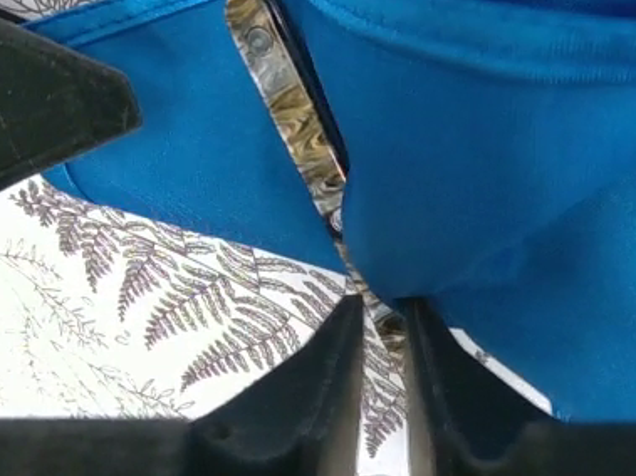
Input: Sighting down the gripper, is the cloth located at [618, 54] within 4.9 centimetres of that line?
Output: No
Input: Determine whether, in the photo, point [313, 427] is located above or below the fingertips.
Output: Below
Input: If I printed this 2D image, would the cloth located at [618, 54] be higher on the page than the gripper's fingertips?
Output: Yes
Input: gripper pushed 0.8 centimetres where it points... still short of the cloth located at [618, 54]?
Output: Yes
